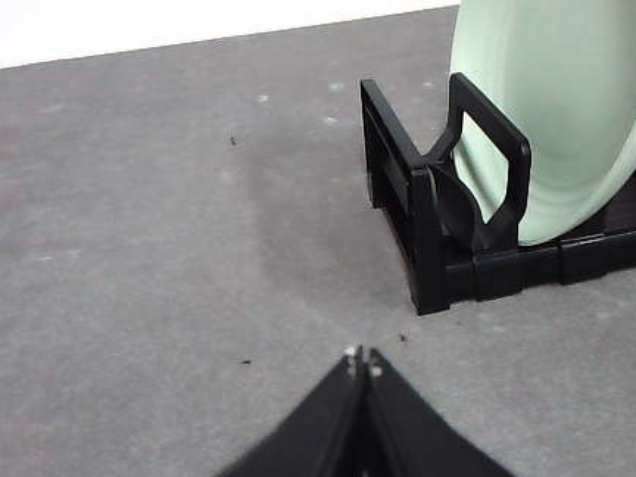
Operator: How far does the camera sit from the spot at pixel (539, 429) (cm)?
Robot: 25.4 centimeters
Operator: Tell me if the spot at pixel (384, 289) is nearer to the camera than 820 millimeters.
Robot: yep
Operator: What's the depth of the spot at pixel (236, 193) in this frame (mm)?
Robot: 439 millimeters
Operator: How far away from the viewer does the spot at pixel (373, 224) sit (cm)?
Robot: 39.0 centimeters
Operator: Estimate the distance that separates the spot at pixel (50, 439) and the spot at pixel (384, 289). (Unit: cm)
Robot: 16.3 centimeters
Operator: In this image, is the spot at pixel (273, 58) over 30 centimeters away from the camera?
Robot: yep
